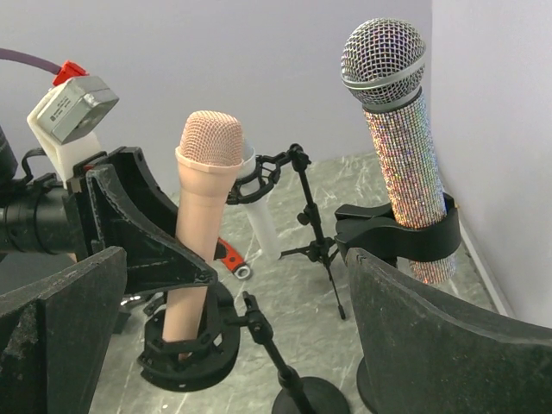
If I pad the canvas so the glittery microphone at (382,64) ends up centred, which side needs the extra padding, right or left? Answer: right
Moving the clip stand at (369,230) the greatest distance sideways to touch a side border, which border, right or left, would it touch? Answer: left
